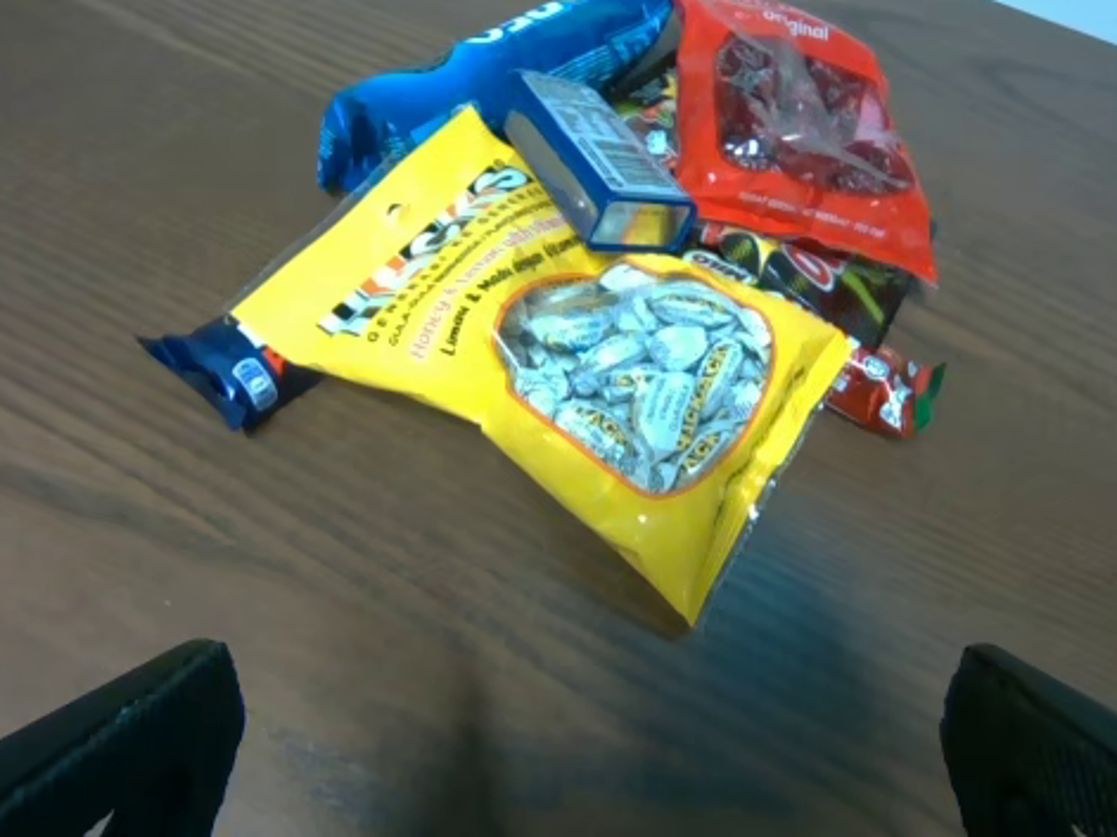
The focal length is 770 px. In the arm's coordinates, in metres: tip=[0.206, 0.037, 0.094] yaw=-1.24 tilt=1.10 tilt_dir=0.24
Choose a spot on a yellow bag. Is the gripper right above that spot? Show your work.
Yellow bag: at (605, 373)
Spot straight below the gripper: (498, 821)
Offset right in the picture ≈ 0.018 m
Offset up in the picture ≈ 0.112 m
Picture right, in the arm's axes = (cos(yaw), sin(yaw)) = (cos(-1.24), sin(-1.24)) = (0.325, -0.946)
Picture up, in the arm's axes = (-sin(yaw), cos(yaw)) = (0.946, 0.325)
Move = offset right · picture right + offset up · picture up = 0.018 · (0.325, -0.946) + 0.112 · (0.946, 0.325) = (0.112, 0.019) m
Target = tip + move = (0.206, 0.037) + (0.112, 0.019) = (0.318, 0.056) m
Distance to move = √(0.112² + 0.019²) = 0.114 m
Lined up (within 0.02 m)? 0.114 ≥ 0.02, so no
